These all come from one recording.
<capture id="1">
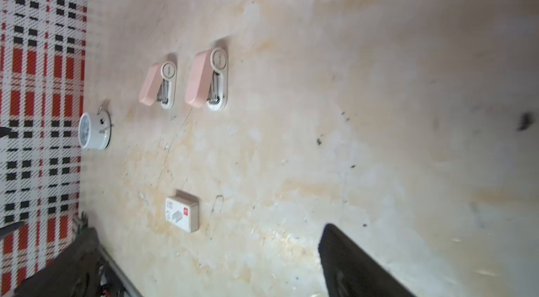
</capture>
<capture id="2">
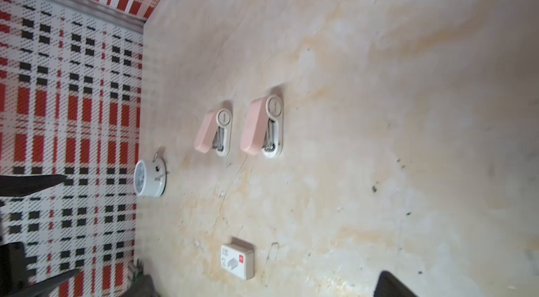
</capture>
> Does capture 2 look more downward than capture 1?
no
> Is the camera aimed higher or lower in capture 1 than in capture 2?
lower
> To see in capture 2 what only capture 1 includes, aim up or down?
down
